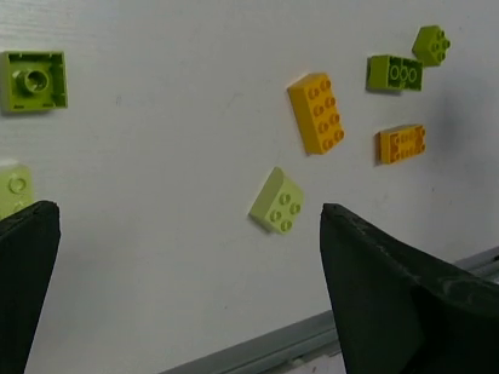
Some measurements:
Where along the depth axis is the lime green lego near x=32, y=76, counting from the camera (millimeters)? 266 millimeters.
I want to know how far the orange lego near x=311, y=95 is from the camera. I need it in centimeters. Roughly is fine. 39 centimeters.
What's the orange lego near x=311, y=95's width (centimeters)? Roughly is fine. 4 centimeters.
